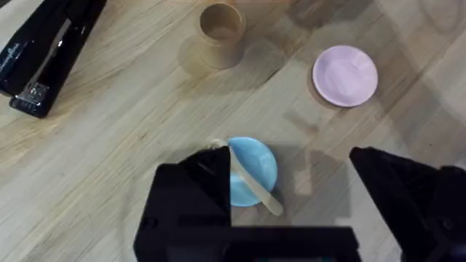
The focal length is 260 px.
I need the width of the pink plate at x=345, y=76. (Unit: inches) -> 3.1
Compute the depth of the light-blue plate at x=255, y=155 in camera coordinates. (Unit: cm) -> 30.9
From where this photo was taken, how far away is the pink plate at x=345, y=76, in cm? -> 33.2
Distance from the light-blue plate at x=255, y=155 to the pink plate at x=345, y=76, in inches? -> 6.0
